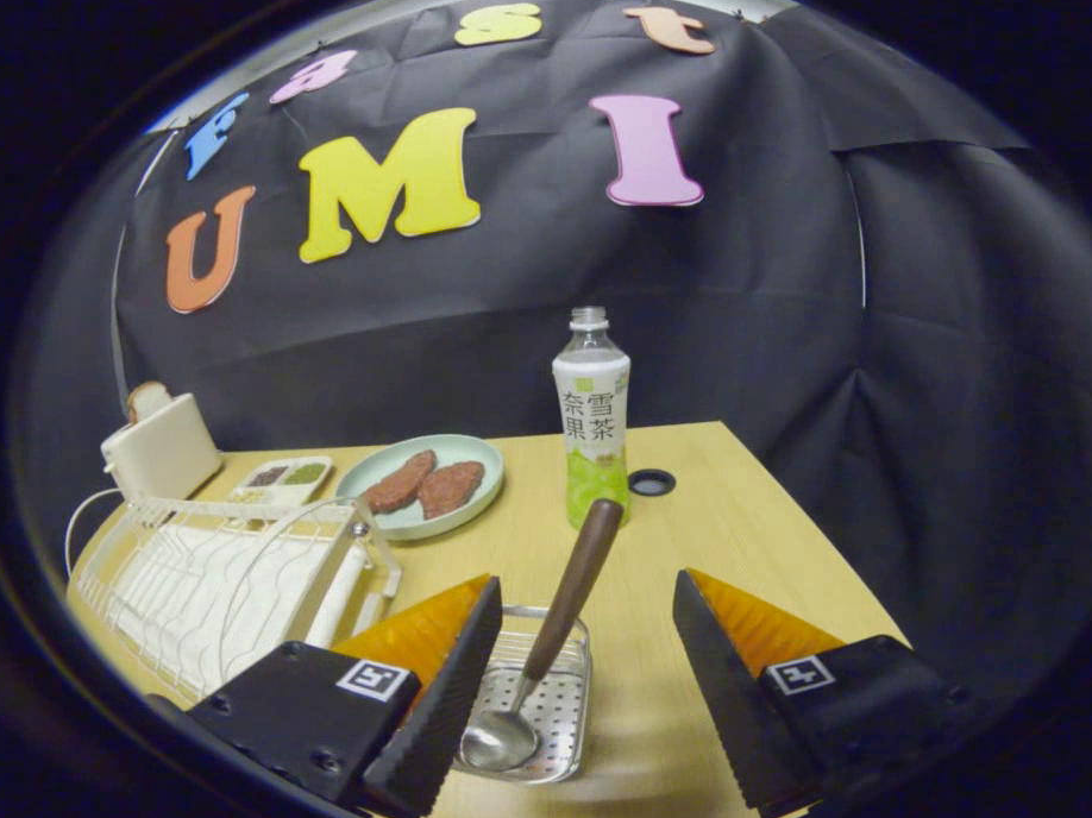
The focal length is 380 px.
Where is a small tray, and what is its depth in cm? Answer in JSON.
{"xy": [284, 478], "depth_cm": 42.1}
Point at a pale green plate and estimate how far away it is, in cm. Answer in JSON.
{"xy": [368, 474], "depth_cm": 41.5}
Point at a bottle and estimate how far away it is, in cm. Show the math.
Position in the image: (591, 421)
Opposite edges: (562, 416), (626, 416)
Size in pixels = 626 - 562 = 64 px
Real size ≈ 4.8 cm
Depth = focal length · real size / size in pixels = 380 · 4.8 / 64 = 28.5 cm
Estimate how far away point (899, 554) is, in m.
0.506
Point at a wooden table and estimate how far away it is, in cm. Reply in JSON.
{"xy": [730, 552], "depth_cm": 29.3}
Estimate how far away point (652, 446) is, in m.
0.493
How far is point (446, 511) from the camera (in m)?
0.344
